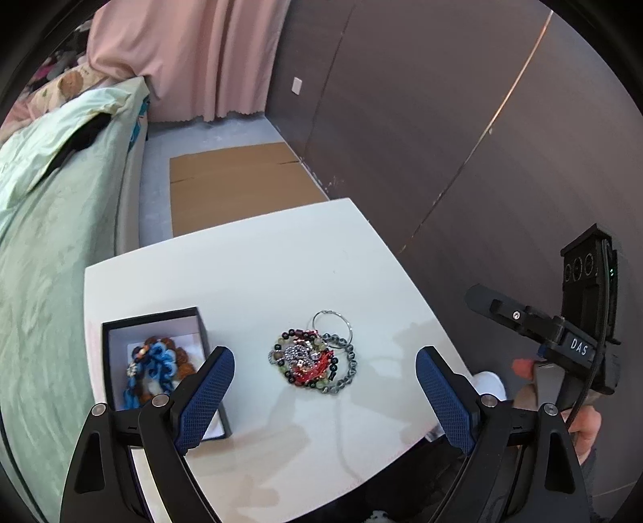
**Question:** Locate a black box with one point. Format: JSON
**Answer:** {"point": [120, 326]}

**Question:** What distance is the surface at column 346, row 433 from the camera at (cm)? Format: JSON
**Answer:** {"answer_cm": 22.3}

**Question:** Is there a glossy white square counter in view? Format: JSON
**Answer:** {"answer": true}

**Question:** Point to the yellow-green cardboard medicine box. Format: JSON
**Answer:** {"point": null}

